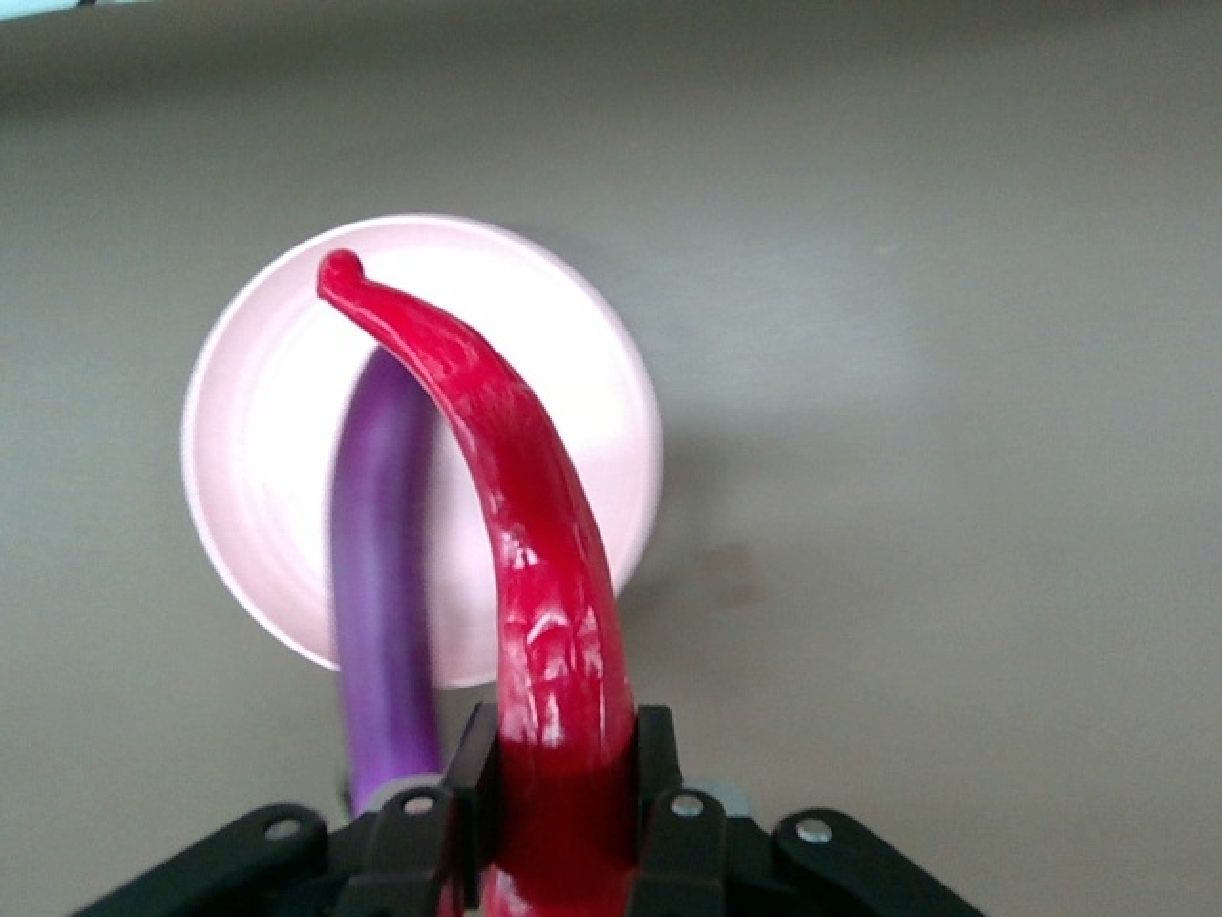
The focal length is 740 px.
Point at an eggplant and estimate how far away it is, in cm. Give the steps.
Pixel: (384, 575)
Edges: (332, 583), (424, 581)
Size in the image = sqrt((424 - 332)**2 + (583 - 581)**2) = 92 px
Physical size ~ 3.5 cm
Depth = focal length * physical size / size in the image = 740 * 3.5 / 92 = 28.2 cm
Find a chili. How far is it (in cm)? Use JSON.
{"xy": [545, 575], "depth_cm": 13.5}
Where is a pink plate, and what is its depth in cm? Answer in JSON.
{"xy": [270, 409], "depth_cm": 32.4}
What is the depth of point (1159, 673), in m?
0.330
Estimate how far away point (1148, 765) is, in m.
0.333
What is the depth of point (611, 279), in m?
0.324
